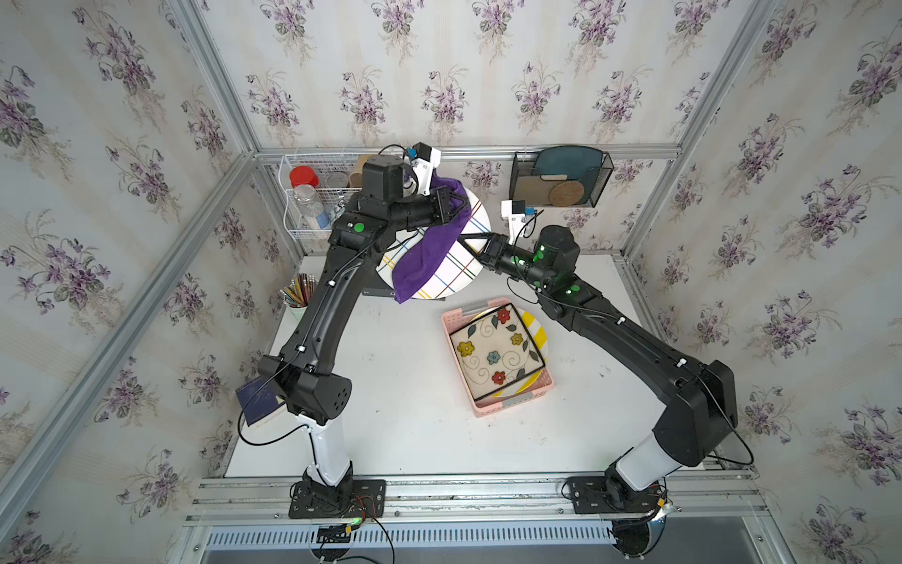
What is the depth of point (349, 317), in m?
0.509
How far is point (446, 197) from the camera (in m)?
0.599
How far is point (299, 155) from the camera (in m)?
0.935
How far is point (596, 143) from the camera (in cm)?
97.4
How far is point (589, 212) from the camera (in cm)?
116.2
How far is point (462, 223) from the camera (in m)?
0.681
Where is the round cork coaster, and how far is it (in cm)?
(563, 193), 99.0 cm
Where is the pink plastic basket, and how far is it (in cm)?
(460, 316), 98.5 cm
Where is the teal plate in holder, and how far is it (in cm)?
(578, 162), 94.1 cm
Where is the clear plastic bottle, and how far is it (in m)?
(305, 194), 0.865 m
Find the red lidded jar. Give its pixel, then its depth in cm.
(299, 175), 92.2 cm
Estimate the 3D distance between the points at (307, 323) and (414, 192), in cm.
27.3
